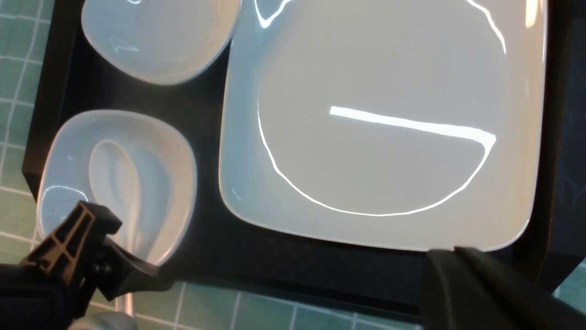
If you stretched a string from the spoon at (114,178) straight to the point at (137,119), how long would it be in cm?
5.2cm
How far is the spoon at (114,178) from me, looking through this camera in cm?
34.1cm
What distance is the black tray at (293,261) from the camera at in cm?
33.3cm
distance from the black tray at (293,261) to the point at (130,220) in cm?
13.4cm
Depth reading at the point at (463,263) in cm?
10.1cm
